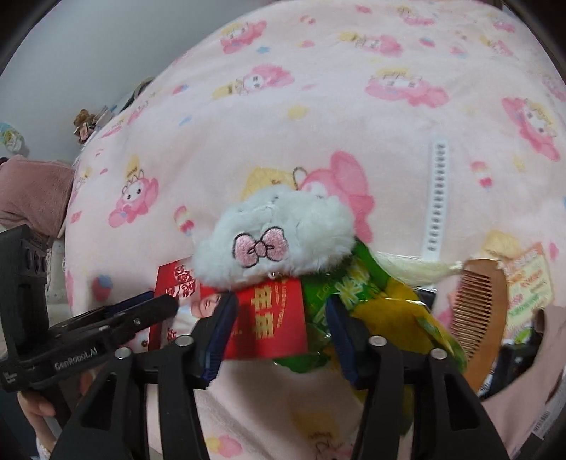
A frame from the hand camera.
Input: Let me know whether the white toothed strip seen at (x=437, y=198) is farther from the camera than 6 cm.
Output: Yes
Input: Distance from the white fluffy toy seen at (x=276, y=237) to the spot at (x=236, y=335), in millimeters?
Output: Around 69 mm
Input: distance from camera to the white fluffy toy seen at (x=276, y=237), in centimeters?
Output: Around 12.1 cm
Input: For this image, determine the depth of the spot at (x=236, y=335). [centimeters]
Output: Around 13.0 cm
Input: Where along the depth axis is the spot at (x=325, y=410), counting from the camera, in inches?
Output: Around 4.6 in
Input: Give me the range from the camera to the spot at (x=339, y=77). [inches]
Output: Around 6.7 in
